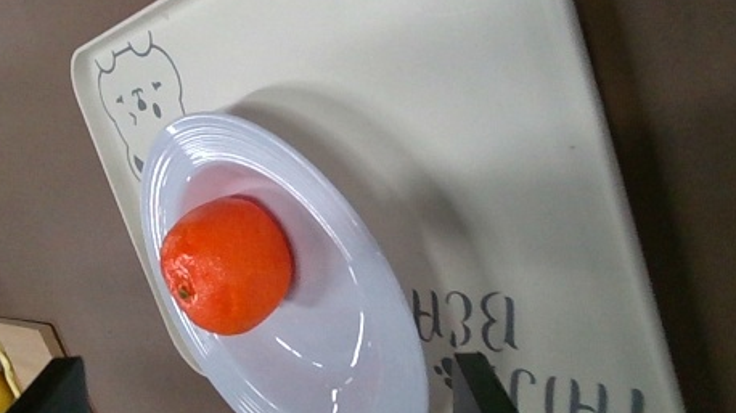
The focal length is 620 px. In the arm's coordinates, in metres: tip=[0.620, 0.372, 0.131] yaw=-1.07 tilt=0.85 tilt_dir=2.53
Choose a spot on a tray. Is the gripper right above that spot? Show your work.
Tray: at (437, 36)
Going straight down, the gripper lands at: (511, 185)
Error right in the picture ~ -0.038 m
Error up in the picture ~ 0.053 m
Picture right, in the arm's axes = (cos(yaw), sin(yaw)) = (cos(-1.07), sin(-1.07)) = (0.480, -0.877)
Picture up, in the arm's axes = (-sin(yaw), cos(yaw)) = (0.877, 0.480)
Move = error right * picture right + error up * picture up = -0.038 * (0.480, -0.877) + 0.053 * (0.877, 0.480) = (0.028, 0.059) m
Target = tip + move = (0.620, 0.372) + (0.028, 0.059) = (0.648, 0.431) m
Length of the move = sqrt(0.028**2 + 0.059**2) = 0.065 m
Lined up (within 0.02 m)? 0.065 >= 0.02, so no
